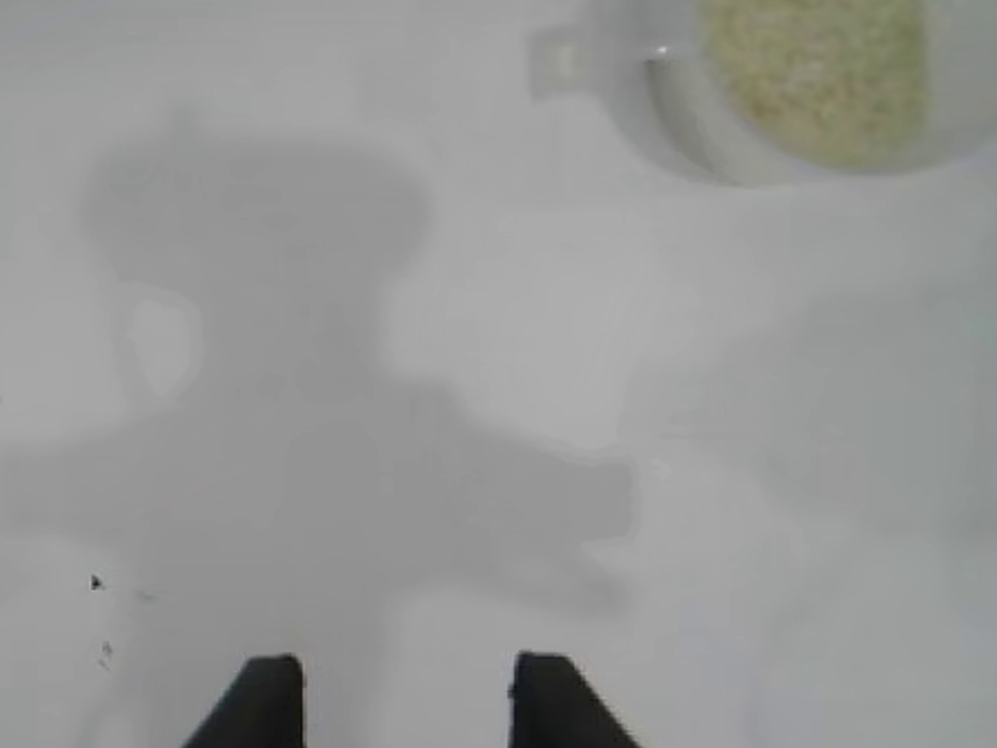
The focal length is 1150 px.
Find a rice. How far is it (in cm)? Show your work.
Position in the image: (817, 54)
Edge pixels: (715, 72), (926, 72)
Apparent span = 926 - 715 = 211 px
Physical span ≈ 4.6 cm
Distance = focal length × physical span / apparent span = 1150 × 4.6 / 211 = 25.1 cm
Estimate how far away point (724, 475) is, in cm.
31.1
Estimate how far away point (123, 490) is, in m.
0.319
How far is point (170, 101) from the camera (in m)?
0.300
